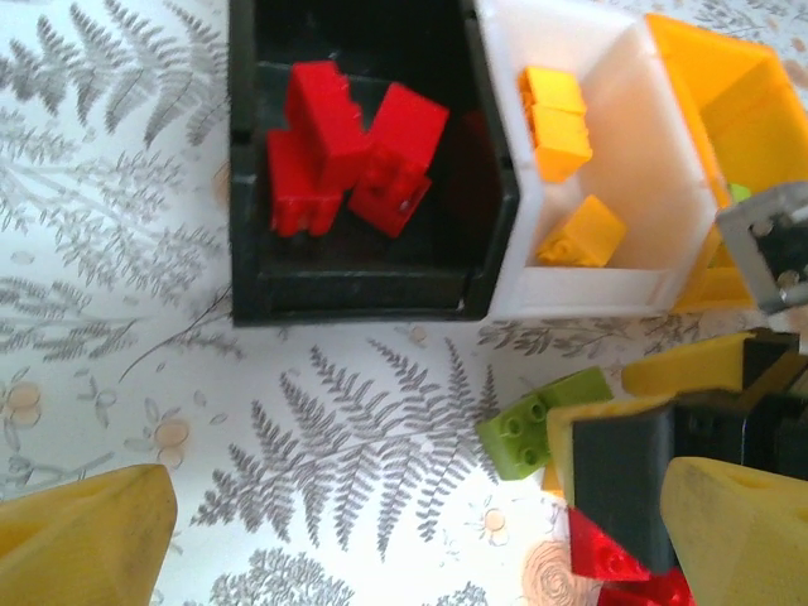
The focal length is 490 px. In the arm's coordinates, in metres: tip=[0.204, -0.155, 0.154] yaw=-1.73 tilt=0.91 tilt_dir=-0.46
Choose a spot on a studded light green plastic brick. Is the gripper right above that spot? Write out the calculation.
Studded light green plastic brick: at (514, 436)
Where the gripper would land: (303, 499)
Gap right in the picture ≈ 0.095 m
Gap up in the picture ≈ 0.027 m
Picture right, in the arm's axes = (cos(yaw), sin(yaw)) = (cos(-1.73), sin(-1.73)) = (-0.159, -0.987)
Picture up, in the arm's axes = (-sin(yaw), cos(yaw)) = (0.987, -0.159)
Move = gap right × picture right + gap up × picture up = 0.095 × (-0.159, -0.987) + 0.027 × (0.987, -0.159) = (0.012, -0.098) m
New position = tip + move = (0.204, -0.155) + (0.012, -0.098) = (0.216, -0.253) m
Length of the move = √(0.012² + (-0.098)²) = 0.099 m
Lined up (within 0.02 m)? 0.099 ≥ 0.02, so no
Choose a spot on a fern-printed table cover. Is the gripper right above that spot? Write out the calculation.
Fern-printed table cover: at (335, 482)
Where the gripper would land: (303, 499)
Gap right in the picture ≈ 0.014 m
Gap up in the picture ≈ 0.006 m
Picture right, in the arm's axes = (cos(yaw), sin(yaw)) = (cos(-1.73), sin(-1.73)) = (-0.159, -0.987)
Picture up, in the arm's axes = (-sin(yaw), cos(yaw)) = (0.987, -0.159)
Move = gap right × picture right + gap up × picture up = 0.014 × (-0.159, -0.987) + 0.006 × (0.987, -0.159) = (0.004, -0.015) m
New position = tip + move = (0.204, -0.155) + (0.004, -0.015) = (0.208, -0.170) m
Length of the move = √(0.004² + (-0.015)²) = 0.016 m
Lined up (within 0.02 m)? 0.016 < 0.02, so yes
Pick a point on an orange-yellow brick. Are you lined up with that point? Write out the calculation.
Orange-yellow brick: at (587, 239)
Where the gripper would land: (303, 499)
Gap right in the picture ≈ 0.144 m
Gap up in the picture ≈ 0.137 m
Picture right, in the arm's axes = (cos(yaw), sin(yaw)) = (cos(-1.73), sin(-1.73)) = (-0.159, -0.987)
Picture up, in the arm's axes = (-sin(yaw), cos(yaw)) = (0.987, -0.159)
Move = gap right × picture right + gap up × picture up = 0.144 × (-0.159, -0.987) + 0.137 × (0.987, -0.159) = (0.112, -0.164) m
New position = tip + move = (0.204, -0.155) + (0.112, -0.164) = (0.316, -0.319) m
Length of the move = √(0.112² + (-0.164)²) = 0.199 m
Lined up (within 0.02 m)? 0.199 ≥ 0.02, so no
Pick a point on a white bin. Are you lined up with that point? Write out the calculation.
White bin: at (644, 171)
Where the gripper would land: (303, 499)
Gap right in the picture ≈ 0.177 m
Gap up in the picture ≈ 0.178 m
Picture right, in the arm's axes = (cos(yaw), sin(yaw)) = (cos(-1.73), sin(-1.73)) = (-0.159, -0.987)
Picture up, in the arm's axes = (-sin(yaw), cos(yaw)) = (0.987, -0.159)
Move = gap right × picture right + gap up × picture up = 0.177 × (-0.159, -0.987) + 0.178 × (0.987, -0.159) = (0.148, -0.203) m
New position = tip + move = (0.204, -0.155) + (0.148, -0.203) = (0.352, -0.358) m
Length of the move = √(0.148² + (-0.203)²) = 0.251 m
Lined up (within 0.02 m)? 0.251 ≥ 0.02, so no
